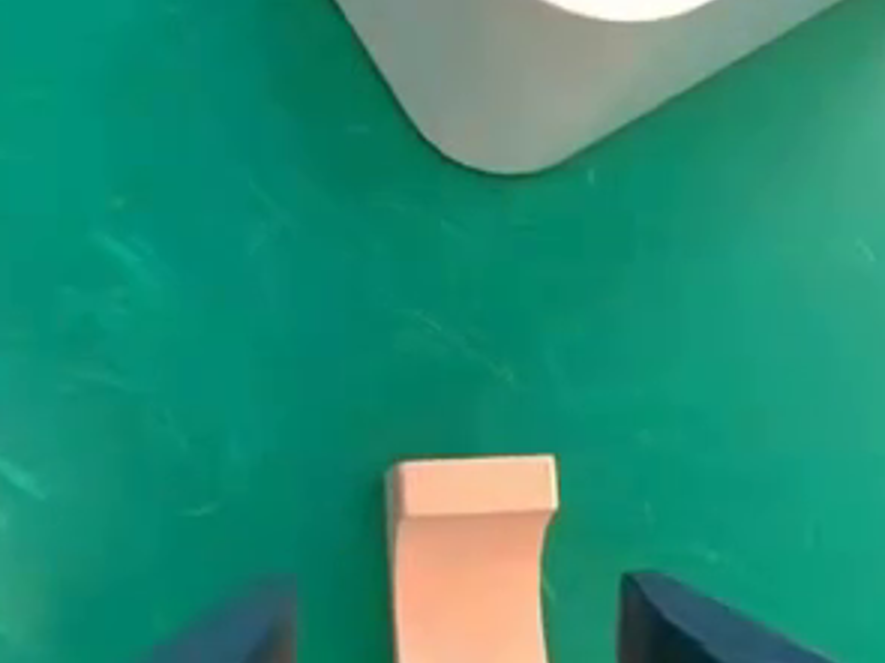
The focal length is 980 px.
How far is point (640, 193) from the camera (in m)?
0.226
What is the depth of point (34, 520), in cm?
20.4
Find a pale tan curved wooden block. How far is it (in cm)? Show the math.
Location: (469, 508)
Endpoints: (394, 632), (540, 621)
Apparent size = √((540 - 394)² + (632 - 621)²) = 146 px
Physical size ≈ 3.0 cm
Depth = focal length × physical size / apparent size = 980 × 3.0 / 146 = 20.1 cm
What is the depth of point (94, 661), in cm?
20.1
